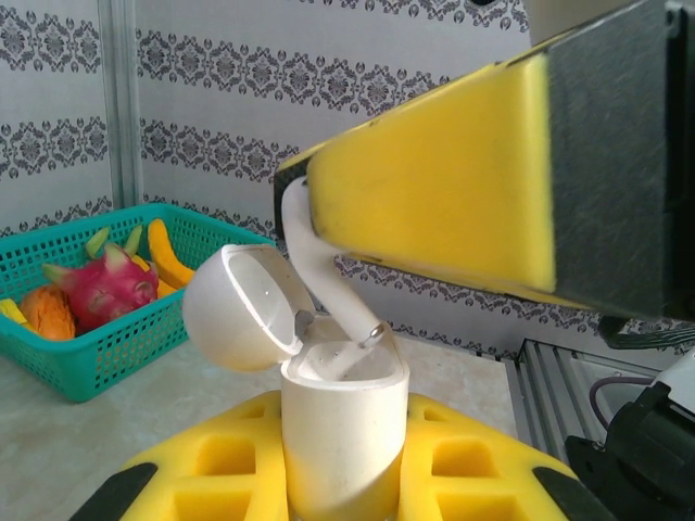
Q: Estimate the distance that separates the spot at pixel (384,405) and the spot at pixel (19,471). Give it in meters. No need to be exact.
A: 0.46 metres
Q: Tell me how far into the scene the spot at pixel (553,299) sits, measured from the camera. Give it in meters. No need to be exact.
A: 0.07 metres
Q: Of the spot at pixel (117,157) and the white charging case at (342,418), which is a longer way from the camera?
A: the spot at pixel (117,157)
Q: distance from the spot at pixel (89,193) to the white charging case at (342,418)? Give it in meters. No need to be exact.
A: 0.77 metres
Q: At what distance from the camera does the spot at pixel (375,190) appear? Give it in meters. No need to be exact.
A: 0.06 metres
Q: Of the spot at pixel (89,193) and the spot at pixel (484,399), which one is farther from the camera?
A: the spot at pixel (89,193)
